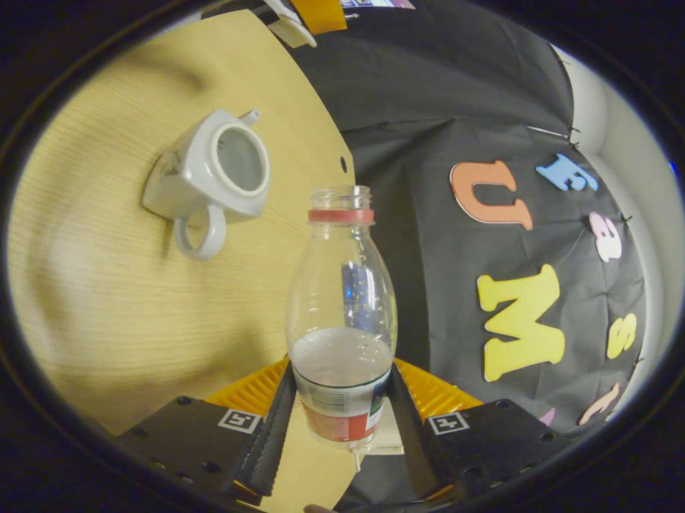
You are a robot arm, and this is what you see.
camera to the open teapot located at [212, 178] distance pls
[centimetres] No need to be exact.
10 centimetres.
Please tell me whether pixel [360, 268] or pixel [456, 312] is farther from the camera.
Pixel [456, 312].
What is the depth separation between pixel [519, 298] and pixel [518, 232], the farther of the two, in centimetres? No need to be exact.
8 centimetres.
